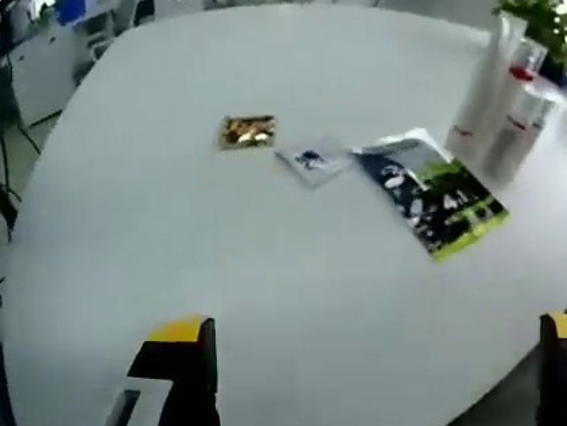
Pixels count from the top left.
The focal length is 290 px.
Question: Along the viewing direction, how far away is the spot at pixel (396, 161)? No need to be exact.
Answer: Roughly 29 cm

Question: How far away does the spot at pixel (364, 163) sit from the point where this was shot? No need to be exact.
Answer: Roughly 29 cm

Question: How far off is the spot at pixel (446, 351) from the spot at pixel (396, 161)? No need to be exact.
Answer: Roughly 20 cm

